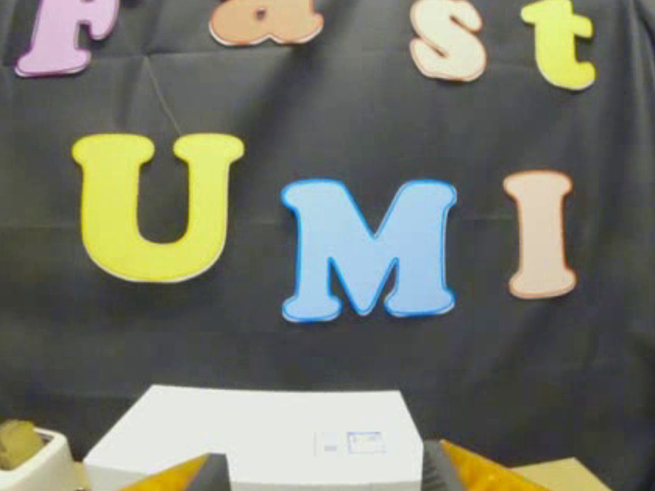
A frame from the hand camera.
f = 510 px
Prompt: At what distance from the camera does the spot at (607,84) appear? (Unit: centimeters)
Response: 109.5

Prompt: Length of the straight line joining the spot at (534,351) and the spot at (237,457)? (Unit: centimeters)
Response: 79.9

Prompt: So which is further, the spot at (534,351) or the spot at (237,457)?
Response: spot at (534,351)

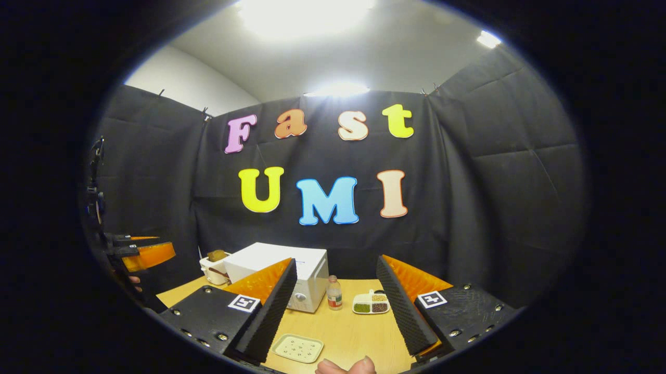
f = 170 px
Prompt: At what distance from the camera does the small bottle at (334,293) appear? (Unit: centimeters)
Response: 50.9

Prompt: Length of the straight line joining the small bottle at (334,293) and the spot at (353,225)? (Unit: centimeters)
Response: 44.2

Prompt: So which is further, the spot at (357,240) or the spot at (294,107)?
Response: spot at (294,107)

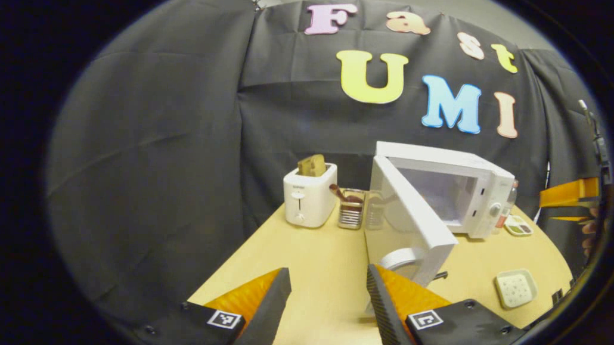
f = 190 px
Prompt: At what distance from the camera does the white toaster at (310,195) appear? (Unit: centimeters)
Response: 52.3

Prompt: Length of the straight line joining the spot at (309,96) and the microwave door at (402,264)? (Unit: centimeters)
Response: 85.6

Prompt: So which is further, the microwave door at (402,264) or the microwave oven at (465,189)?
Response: microwave oven

